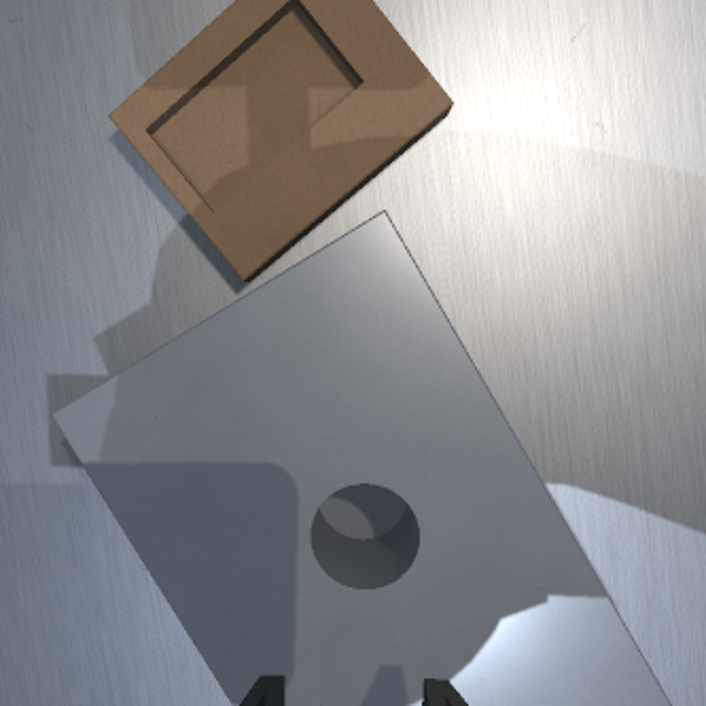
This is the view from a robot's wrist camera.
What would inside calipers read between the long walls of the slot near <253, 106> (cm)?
2.7
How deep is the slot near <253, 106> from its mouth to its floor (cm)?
0.6
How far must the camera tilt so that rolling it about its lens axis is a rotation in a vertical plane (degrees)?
87
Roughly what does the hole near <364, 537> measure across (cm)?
2.4
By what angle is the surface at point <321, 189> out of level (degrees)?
0
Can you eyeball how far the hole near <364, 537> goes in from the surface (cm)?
3.6
